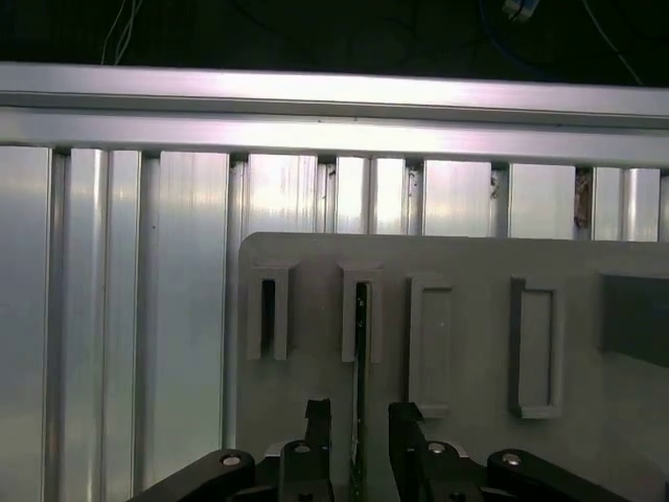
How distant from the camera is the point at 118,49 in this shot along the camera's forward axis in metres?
1.002

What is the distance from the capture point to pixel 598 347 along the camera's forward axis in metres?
0.183

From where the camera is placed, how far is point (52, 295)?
18.6 cm

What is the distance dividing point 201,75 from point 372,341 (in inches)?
5.46

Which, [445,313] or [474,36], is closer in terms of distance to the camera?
[445,313]

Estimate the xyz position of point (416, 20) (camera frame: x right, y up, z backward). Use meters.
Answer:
(0.206, 0.582, -1.010)

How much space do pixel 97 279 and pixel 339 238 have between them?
111 millimetres

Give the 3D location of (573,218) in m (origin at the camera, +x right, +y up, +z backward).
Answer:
(0.111, 0.018, -0.190)

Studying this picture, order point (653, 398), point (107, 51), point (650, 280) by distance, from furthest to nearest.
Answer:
point (107, 51), point (653, 398), point (650, 280)

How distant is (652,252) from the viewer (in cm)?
18.4

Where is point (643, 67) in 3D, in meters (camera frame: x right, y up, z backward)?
(0.785, 0.479, -1.035)

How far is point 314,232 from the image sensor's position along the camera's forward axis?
18.7 centimetres

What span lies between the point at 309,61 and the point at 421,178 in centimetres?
93.2

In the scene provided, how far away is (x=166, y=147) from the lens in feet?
0.614

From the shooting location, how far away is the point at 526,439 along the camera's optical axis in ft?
0.598

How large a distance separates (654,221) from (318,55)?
960 mm

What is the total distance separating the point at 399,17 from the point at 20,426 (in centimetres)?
110.3

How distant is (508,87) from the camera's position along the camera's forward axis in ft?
0.618

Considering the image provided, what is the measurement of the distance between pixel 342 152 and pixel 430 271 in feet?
0.218

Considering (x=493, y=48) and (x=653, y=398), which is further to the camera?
(x=493, y=48)

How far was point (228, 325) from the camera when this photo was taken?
0.187 metres

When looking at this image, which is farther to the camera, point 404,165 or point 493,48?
point 493,48

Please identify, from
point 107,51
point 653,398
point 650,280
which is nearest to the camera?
point 650,280
